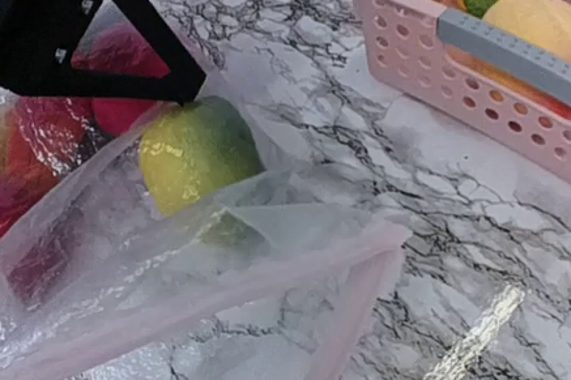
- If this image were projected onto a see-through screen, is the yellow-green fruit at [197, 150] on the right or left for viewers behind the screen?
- Right.
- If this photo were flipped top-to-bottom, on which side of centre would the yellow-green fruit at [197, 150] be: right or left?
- Left.
